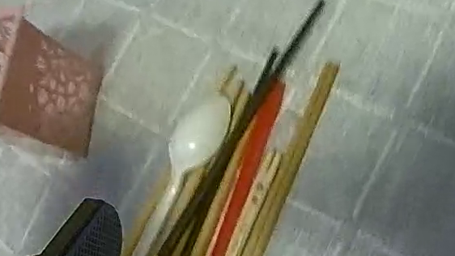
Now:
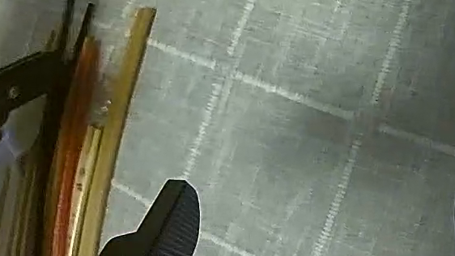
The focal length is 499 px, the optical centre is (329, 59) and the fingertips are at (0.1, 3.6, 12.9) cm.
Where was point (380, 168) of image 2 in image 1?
out of view
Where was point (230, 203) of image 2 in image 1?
[399, 220]
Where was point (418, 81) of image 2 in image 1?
out of view
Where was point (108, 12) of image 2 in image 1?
[292, 60]
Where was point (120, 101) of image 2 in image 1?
[302, 133]
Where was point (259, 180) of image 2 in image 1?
[425, 203]
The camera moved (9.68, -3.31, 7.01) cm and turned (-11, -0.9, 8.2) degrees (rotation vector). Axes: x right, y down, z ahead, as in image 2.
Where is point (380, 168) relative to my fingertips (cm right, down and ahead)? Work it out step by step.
In image 1: out of view, so can't triangulate
Estimated depth ≈ 19.9 cm
Right of the camera = (x - centre x) × depth / focal length = (380 - 329) × 19.9 / 499 = 2.0 cm
Down from the camera = (y - centre y) × depth / focal length = (168 - 59) × 19.9 / 499 = 4.3 cm
Offset = (right, down, depth) - fingertips = (2.0, 4.3, 19.9) - (0.1, 3.6, 12.9) = (1.9, 0.7, 7.0) cm
Between the fingers? no
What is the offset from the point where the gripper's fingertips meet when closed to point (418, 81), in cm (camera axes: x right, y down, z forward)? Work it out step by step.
In image 1: out of view, so can't triangulate
Estimated depth ≈ 20.2 cm
Right of the camera = (x - centre x) × depth / focal length = (418 - 329) × 20.2 / 499 = 3.6 cm
Down from the camera = (y - centre y) × depth / focal length = (81 - 59) × 20.2 / 499 = 0.9 cm
Offset = (right, down, depth) - fingertips = (3.6, 0.9, 20.2) - (0.1, 3.6, 12.9) = (3.5, -2.7, 7.3) cm
Between the fingers? no
